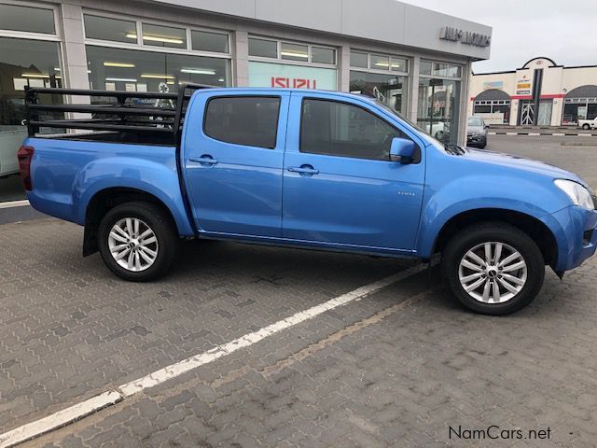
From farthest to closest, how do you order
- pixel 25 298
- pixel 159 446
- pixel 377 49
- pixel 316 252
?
1. pixel 377 49
2. pixel 316 252
3. pixel 25 298
4. pixel 159 446

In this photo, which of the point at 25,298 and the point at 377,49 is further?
the point at 377,49

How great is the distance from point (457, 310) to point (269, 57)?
793 cm

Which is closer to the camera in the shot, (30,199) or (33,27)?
(30,199)

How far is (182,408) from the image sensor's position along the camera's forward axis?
9.44ft

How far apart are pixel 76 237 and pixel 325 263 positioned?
3605 mm

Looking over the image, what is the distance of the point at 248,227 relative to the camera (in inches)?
181

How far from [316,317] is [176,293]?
1.43m

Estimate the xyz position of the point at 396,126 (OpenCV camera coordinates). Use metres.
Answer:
(0.87, -0.86, 4.27)

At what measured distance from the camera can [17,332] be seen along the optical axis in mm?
3820

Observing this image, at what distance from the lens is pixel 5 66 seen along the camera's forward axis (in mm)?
7344

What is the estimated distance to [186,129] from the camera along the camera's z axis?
15.2 feet

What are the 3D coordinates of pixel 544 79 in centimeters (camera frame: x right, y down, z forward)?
(2799, -1641, 5494)

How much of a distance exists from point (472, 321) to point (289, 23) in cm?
802

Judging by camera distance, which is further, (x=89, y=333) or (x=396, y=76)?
(x=396, y=76)

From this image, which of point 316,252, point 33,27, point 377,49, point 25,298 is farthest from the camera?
point 377,49

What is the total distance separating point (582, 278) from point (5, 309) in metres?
5.72

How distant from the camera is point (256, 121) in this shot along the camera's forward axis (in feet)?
14.9

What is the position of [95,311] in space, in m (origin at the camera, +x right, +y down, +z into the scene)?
(-1.78, 0.76, 4.22)

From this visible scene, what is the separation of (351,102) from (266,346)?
2.30 m

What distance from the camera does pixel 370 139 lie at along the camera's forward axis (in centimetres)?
432

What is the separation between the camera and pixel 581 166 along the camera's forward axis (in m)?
15.9

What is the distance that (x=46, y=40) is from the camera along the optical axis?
7.51 meters
